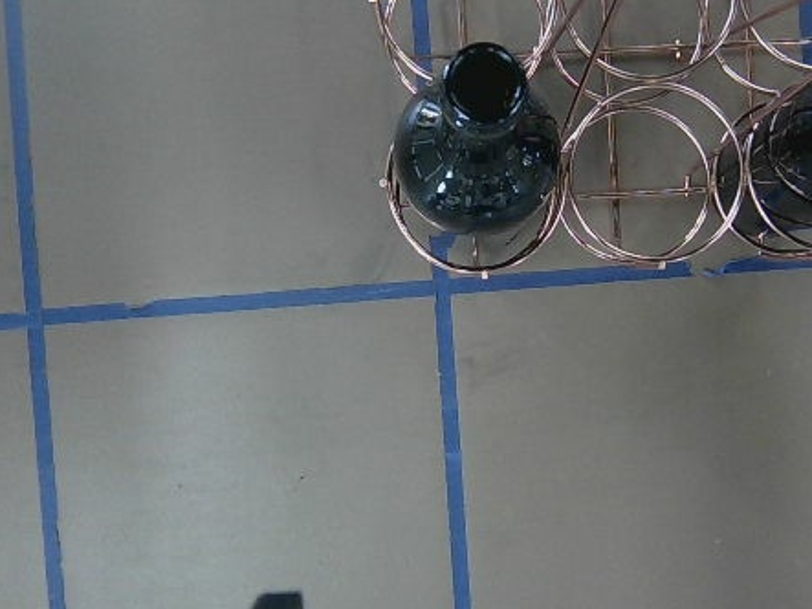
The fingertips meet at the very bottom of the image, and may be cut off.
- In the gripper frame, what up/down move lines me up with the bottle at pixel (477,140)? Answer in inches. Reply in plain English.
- The gripper's vertical error to the bottle at pixel (477,140), expressed in its own frame, is 3.8 inches up.
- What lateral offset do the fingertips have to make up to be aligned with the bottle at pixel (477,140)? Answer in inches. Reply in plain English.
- The left/right gap between the gripper fingers and the bottle at pixel (477,140) measures 0.7 inches left.
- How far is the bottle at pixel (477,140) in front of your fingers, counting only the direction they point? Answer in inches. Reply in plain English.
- Ignoring sideways offset, the bottle at pixel (477,140) is ahead of the fingertips along the gripper's pointing direction by 4.8 inches.
